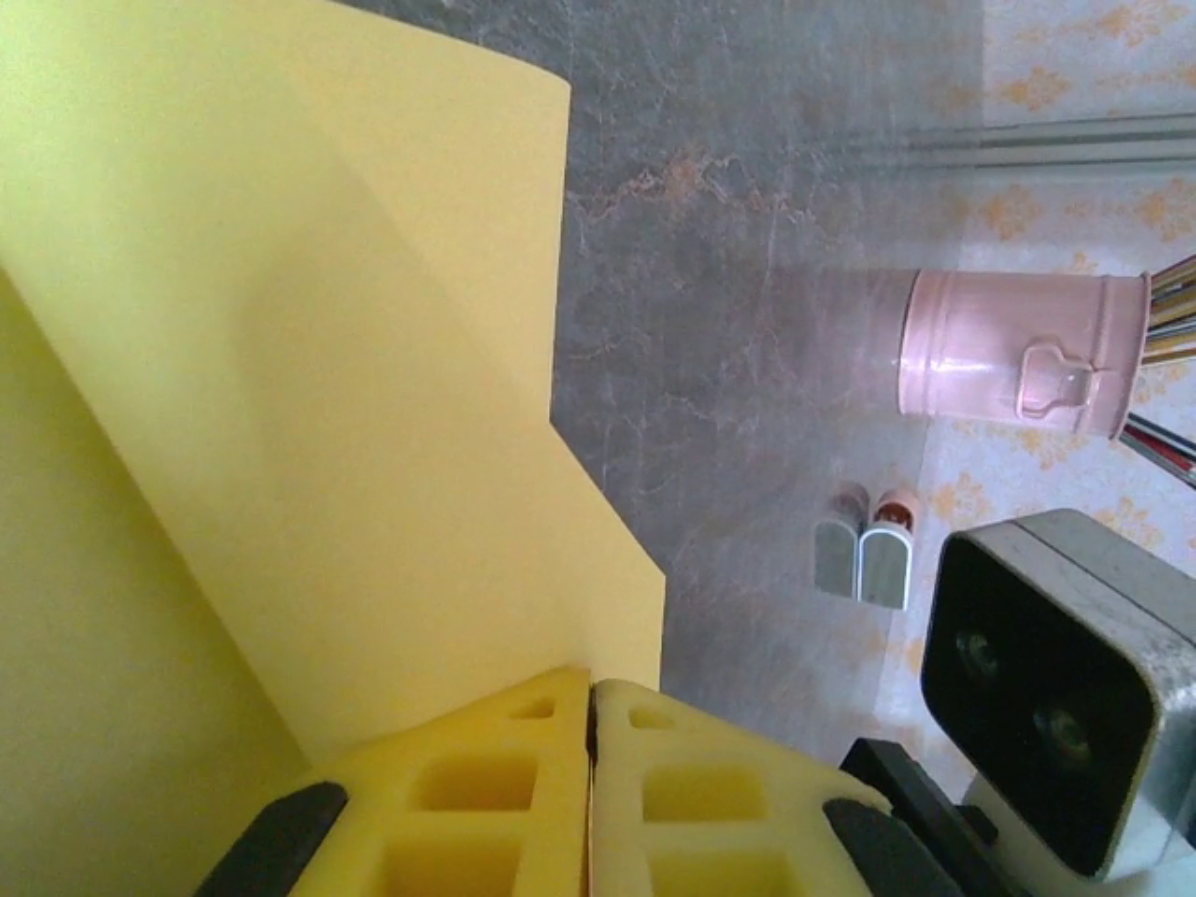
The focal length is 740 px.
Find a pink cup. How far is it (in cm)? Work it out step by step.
Position in the image: (1032, 350)
Opposite edges: (1013, 422), (1031, 276)
Size in the image = sqrt((1031 - 1013)**2 + (422 - 276)**2) = 147 px
Physical size ~ 8.3 cm
Depth = focal length * physical size / size in the image = 740 * 8.3 / 147 = 41.8 cm
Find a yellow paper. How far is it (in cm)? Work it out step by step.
Position in the image: (400, 546)
Opposite edges: (129, 466), (441, 275)
Size in the image = sqrt((441 - 129)**2 + (466 - 275)**2) = 366 px
Physical size ~ 3.6 cm
Depth = focal length * physical size / size in the image = 740 * 3.6 / 366 = 7.3 cm
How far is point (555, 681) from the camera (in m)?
0.090
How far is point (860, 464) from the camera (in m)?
0.373
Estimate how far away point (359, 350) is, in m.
0.071
